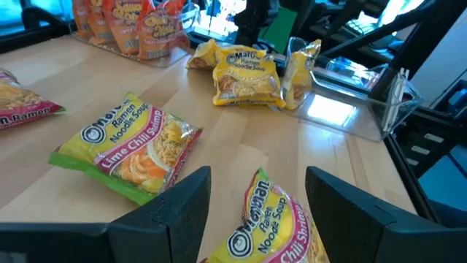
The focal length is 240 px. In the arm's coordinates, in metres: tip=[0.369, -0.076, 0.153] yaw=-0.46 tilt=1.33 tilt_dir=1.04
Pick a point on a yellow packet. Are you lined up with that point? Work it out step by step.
Yellow packet: at (246, 84)
Where the gripper would land if lowered straight down: below the picture
Error right in the picture ≈ 0.035 m
Error up in the picture ≈ 0.334 m
Picture right, in the arm's axes = (cos(yaw), sin(yaw)) = (cos(-0.46), sin(-0.46)) = (0.896, -0.444)
Picture up, in the arm's axes = (-sin(yaw), cos(yaw)) = (0.444, 0.896)
Move = error right × picture right + error up × picture up = 0.035 × (0.896, -0.444) + 0.334 × (0.444, 0.896) = (0.180, 0.284) m
Goal = tip + move = (0.369, -0.076) + (0.180, 0.284) = (0.549, 0.208) m
Distance to move = √(0.180² + 0.284²) = 0.336 m
Lined up (within 0.02 m)? 0.336 ≥ 0.02, so no
